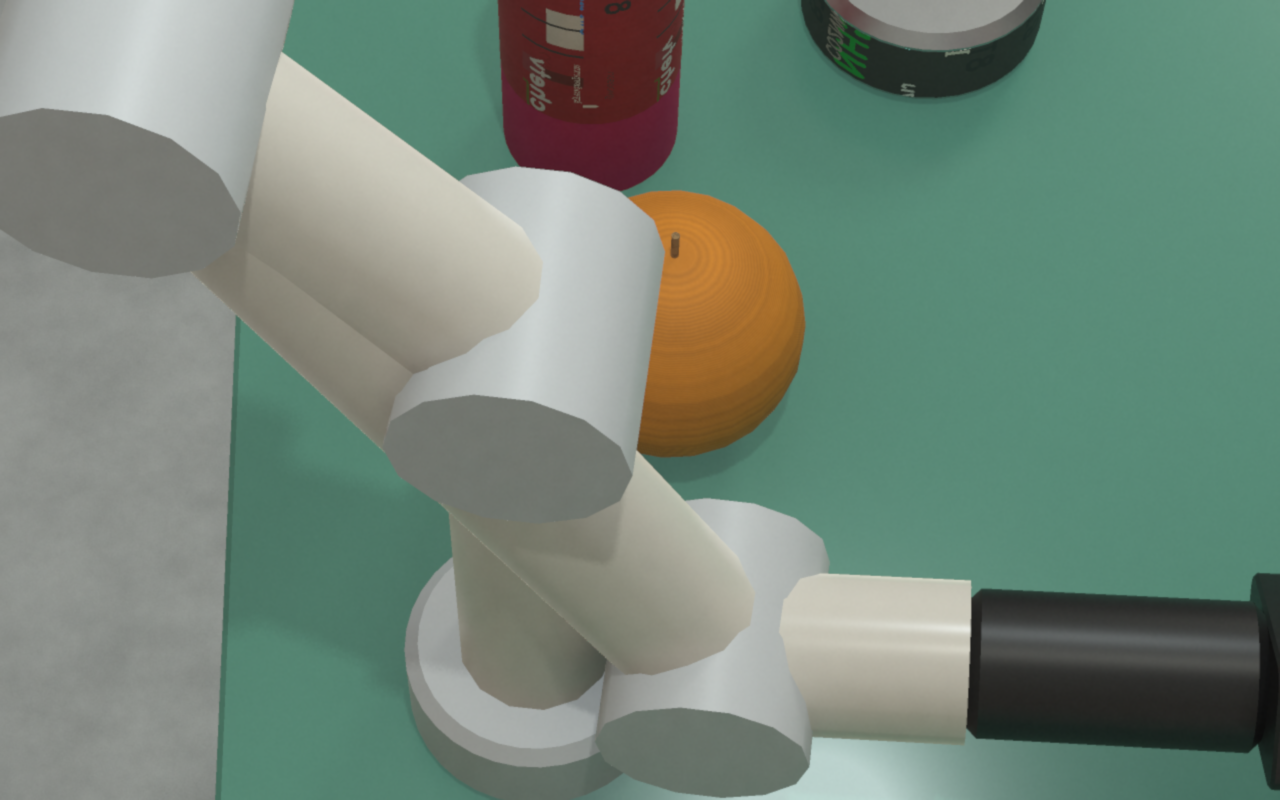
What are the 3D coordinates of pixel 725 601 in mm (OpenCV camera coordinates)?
(23, 53, 697)

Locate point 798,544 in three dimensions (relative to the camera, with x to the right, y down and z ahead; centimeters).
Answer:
(4.4, 4.0, 72.6)

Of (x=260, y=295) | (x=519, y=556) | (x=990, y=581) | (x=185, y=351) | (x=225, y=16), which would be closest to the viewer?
(x=225, y=16)

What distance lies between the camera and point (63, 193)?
540 mm

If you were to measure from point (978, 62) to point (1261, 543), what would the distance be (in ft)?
0.629

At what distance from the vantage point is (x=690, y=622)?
689mm

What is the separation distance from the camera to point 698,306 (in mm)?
779

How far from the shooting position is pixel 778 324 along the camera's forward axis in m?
0.792

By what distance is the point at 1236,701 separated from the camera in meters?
0.698

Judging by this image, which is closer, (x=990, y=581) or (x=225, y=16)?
(x=225, y=16)

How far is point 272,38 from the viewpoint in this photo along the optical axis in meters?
0.555

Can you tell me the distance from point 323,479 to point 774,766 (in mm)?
193

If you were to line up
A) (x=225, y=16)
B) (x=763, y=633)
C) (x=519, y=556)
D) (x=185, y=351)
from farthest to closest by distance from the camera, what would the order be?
(x=185, y=351) > (x=763, y=633) > (x=519, y=556) > (x=225, y=16)

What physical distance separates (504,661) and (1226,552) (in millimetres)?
242

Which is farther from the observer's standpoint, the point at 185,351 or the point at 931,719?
the point at 185,351

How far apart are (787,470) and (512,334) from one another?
254 millimetres

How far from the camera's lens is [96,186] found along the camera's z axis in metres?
0.536

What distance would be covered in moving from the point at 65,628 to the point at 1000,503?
861 mm

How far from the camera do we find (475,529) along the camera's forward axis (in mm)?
654

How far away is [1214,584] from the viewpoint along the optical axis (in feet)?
2.682

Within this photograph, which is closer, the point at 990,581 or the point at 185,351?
the point at 990,581

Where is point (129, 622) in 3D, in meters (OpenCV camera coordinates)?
(-0.302, 0.132, 1.559)
